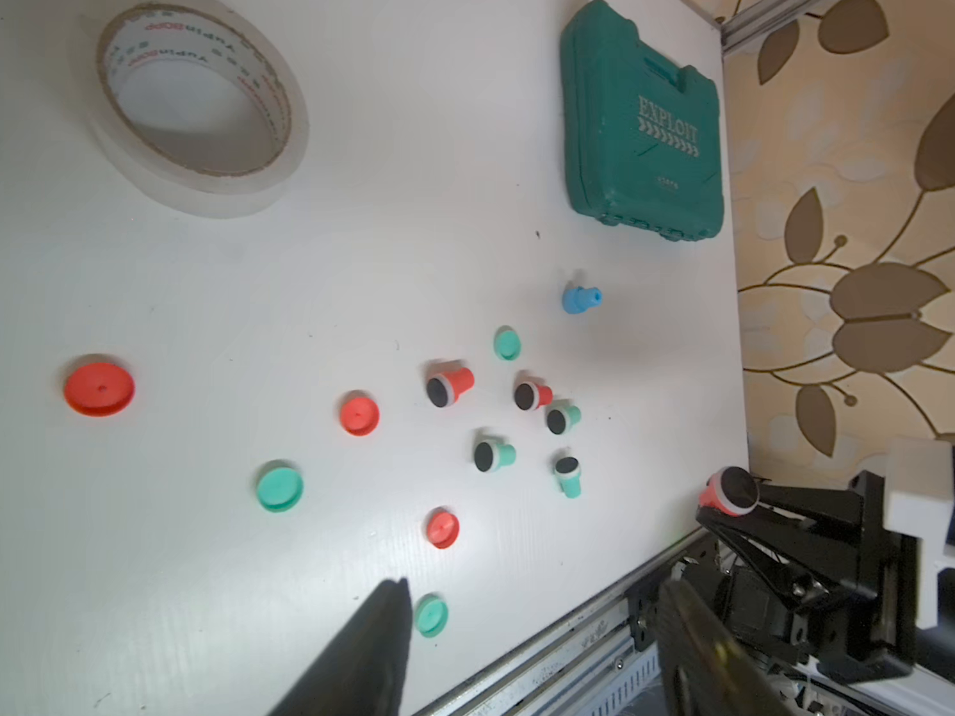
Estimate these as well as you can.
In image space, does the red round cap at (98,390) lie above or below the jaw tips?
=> above
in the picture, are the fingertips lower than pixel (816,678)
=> no
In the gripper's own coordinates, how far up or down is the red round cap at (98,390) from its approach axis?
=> 0.027 m down
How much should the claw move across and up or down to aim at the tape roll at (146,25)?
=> 0.198 m left, 0.132 m up
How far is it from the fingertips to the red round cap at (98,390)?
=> 0.266 m
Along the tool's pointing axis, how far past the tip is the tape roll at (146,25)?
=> 0.205 m
